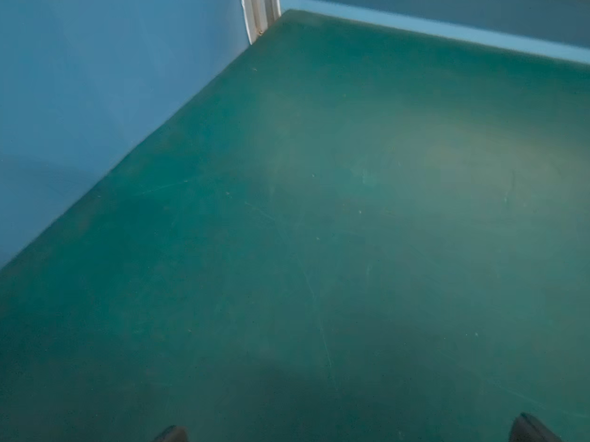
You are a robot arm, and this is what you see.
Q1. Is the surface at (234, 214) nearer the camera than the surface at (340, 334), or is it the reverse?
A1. The surface at (340, 334)

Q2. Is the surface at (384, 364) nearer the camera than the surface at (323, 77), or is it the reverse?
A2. The surface at (384, 364)

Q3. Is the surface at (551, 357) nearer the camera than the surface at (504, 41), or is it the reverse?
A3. The surface at (551, 357)

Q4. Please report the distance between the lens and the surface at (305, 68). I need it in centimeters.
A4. Roughly 31.5 cm

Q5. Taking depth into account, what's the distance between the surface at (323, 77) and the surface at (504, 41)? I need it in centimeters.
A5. Roughly 19.1 cm

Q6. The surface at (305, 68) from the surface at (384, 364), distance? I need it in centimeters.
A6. Roughly 26.4 cm

